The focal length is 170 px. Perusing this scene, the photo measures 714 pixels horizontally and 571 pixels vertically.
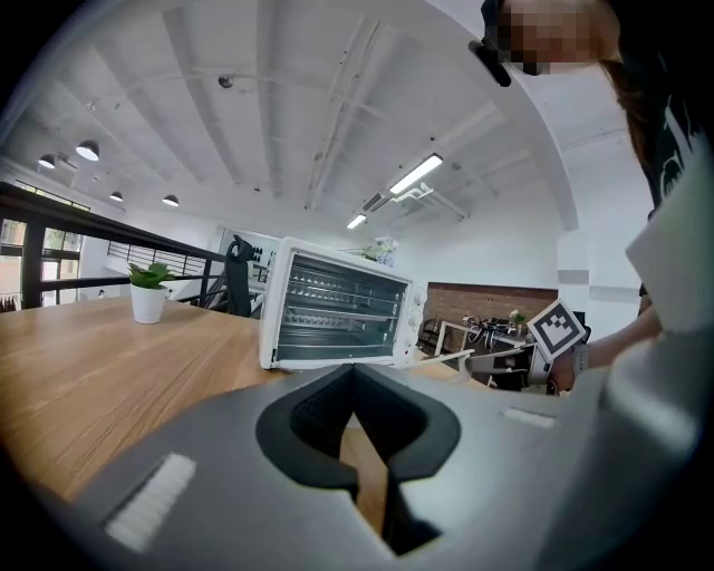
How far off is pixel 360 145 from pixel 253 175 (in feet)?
11.941

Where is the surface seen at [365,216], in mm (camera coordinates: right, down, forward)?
(361, -1824, 4476)

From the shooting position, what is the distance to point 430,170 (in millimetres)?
2128

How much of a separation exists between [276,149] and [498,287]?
17.597 ft

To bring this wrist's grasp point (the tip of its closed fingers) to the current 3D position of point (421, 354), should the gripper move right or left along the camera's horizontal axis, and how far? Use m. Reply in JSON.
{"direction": "right", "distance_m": 0.261}

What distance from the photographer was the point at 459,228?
127.66 inches

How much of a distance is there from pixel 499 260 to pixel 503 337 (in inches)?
59.20

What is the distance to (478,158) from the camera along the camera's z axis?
6.468 ft

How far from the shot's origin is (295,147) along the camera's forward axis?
9.912 feet

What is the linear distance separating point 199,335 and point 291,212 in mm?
6048

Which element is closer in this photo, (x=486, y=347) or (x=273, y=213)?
(x=486, y=347)

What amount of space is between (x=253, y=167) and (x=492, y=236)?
6028 millimetres

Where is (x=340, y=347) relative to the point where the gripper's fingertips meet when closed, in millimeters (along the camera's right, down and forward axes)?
(-38, 116, 312)

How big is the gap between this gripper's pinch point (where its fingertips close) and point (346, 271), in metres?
0.279

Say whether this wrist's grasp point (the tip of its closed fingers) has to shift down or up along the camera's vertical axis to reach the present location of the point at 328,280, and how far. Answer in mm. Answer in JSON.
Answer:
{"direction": "up", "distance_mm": 58}

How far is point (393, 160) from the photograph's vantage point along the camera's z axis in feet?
9.334

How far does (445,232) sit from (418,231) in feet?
3.257

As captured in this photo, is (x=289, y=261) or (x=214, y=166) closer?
(x=289, y=261)

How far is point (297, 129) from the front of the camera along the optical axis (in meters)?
2.502

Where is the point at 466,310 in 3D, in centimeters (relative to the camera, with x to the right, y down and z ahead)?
(219.8, 53.9, 285.1)

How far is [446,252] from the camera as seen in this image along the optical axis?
349.8 centimetres

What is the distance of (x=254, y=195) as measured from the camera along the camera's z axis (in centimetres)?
493.9

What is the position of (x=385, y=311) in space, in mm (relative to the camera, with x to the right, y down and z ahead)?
(90, 80, 451)

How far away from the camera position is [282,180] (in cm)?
443.5

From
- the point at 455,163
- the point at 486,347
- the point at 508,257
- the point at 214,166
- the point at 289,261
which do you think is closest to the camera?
the point at 289,261

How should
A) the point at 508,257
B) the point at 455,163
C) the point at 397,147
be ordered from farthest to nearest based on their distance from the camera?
the point at 397,147, the point at 508,257, the point at 455,163

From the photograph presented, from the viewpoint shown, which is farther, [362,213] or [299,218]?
[299,218]
